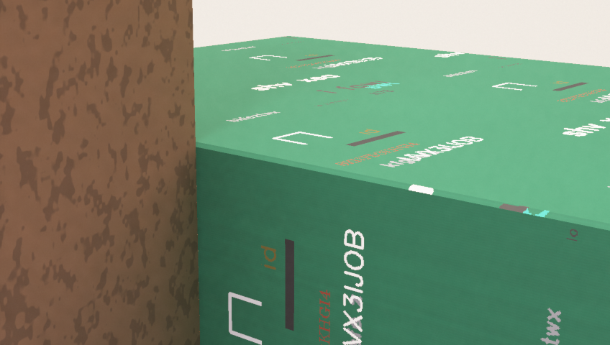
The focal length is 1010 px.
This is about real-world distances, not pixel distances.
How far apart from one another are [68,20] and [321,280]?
0.216 feet

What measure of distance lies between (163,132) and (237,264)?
0.031 metres

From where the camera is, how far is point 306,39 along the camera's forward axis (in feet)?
1.230

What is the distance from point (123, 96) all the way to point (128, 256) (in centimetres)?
2.8

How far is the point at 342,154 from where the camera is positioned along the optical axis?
0.621 feet

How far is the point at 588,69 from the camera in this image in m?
0.301

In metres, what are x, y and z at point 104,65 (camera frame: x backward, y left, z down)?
(-0.163, 0.032, -0.017)

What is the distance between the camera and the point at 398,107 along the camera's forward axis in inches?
9.37

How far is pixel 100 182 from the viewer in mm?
165

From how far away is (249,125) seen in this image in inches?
8.51

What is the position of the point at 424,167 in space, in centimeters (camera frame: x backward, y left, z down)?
(-18.0, -2.1, -0.1)

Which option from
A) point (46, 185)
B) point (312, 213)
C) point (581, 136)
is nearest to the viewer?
point (46, 185)

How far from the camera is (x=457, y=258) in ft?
0.538

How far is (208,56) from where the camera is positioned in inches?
12.84

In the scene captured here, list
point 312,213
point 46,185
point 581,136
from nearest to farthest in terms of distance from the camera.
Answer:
point 46,185
point 312,213
point 581,136

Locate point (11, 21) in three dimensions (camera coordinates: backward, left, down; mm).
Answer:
(-138, 40, -21)

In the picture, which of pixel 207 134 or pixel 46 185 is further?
pixel 207 134

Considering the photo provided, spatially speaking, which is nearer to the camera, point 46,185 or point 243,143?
point 46,185

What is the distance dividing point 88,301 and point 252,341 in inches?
1.75

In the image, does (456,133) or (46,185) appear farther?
(456,133)

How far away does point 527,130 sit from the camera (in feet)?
0.696

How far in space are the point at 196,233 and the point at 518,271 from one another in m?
0.071

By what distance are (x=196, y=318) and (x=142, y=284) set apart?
0.027m
